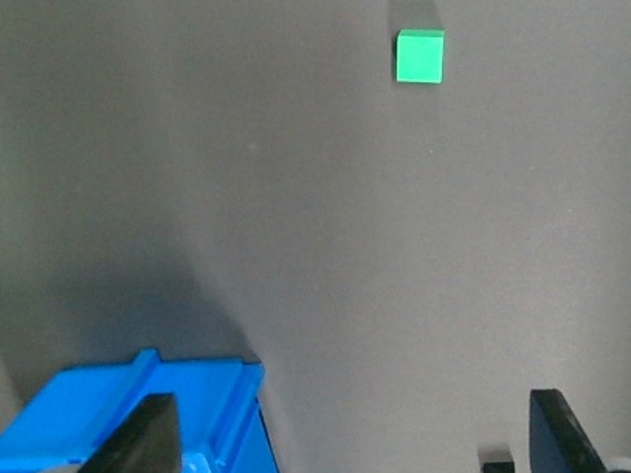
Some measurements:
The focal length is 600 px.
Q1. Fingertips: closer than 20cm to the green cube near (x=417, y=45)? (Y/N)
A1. N

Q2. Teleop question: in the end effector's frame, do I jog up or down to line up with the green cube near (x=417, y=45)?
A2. up

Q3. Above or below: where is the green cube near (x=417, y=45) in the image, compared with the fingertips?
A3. above

